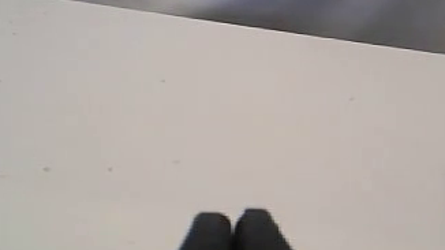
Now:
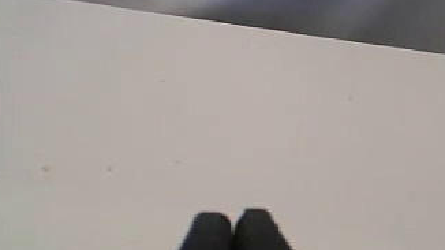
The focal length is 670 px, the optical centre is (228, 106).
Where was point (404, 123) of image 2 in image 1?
[406, 124]
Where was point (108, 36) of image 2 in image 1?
[108, 36]
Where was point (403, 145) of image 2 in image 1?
[405, 146]
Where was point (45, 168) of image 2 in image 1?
[44, 168]
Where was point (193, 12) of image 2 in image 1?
[192, 13]
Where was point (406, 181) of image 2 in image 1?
[407, 181]
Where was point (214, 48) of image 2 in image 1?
[215, 48]
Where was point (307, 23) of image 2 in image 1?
[308, 24]
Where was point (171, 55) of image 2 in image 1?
[171, 55]
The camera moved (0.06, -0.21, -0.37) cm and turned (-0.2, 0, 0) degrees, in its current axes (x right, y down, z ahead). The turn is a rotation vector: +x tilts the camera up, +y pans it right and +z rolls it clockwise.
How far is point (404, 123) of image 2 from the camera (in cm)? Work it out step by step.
In image 1: (406, 124)
Lens distortion: small
Corrected for the turn = (406, 124) rotated by (0.2, 0, 0) degrees = (406, 122)
Shift in x = 406 - 404 = 2 px, too small to triangulate
Estimated depth ≈ 55.5 cm
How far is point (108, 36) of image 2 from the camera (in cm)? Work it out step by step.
In image 1: (108, 36)
Lens distortion: small
Corrected for the turn = (108, 36) rotated by (0.2, 0, 0) degrees = (108, 34)
Shift in y = 34 - 36 = -2 px, too small to triangulate
Estimated depth ≈ 64.7 cm
